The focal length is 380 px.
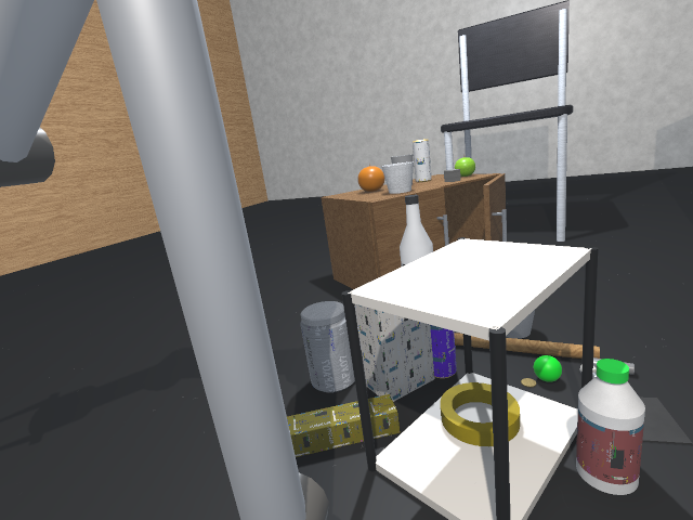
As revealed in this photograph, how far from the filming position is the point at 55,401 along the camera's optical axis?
31.71 inches

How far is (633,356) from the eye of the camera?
2.233ft

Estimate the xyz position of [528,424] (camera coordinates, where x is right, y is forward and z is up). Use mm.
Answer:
(259, 546, -233)

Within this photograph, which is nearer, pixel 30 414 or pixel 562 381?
pixel 562 381

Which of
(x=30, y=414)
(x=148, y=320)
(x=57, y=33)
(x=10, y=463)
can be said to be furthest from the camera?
(x=148, y=320)

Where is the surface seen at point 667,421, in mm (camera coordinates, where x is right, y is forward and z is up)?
(441, 528, -223)

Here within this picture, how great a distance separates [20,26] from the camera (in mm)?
260

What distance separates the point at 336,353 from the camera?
67.7 centimetres

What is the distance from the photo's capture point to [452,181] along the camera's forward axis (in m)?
1.153

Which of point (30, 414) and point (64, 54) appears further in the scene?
point (30, 414)

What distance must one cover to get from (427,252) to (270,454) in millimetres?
643

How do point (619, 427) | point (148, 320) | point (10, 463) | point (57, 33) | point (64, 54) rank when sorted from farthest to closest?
1. point (148, 320)
2. point (10, 463)
3. point (619, 427)
4. point (64, 54)
5. point (57, 33)

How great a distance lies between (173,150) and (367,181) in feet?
3.172

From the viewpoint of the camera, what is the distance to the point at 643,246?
1214 millimetres

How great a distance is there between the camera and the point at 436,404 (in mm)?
613

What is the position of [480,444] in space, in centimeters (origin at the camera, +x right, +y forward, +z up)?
(18.1, 51.9, -24.9)

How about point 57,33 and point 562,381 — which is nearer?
point 57,33

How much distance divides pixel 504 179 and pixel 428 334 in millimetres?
714

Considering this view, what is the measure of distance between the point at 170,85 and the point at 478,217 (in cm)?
123.1

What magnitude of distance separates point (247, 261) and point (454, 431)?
0.427 m

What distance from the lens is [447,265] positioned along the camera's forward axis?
0.498m

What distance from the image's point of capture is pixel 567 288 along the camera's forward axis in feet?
3.250

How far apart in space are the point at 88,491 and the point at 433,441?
0.502 meters
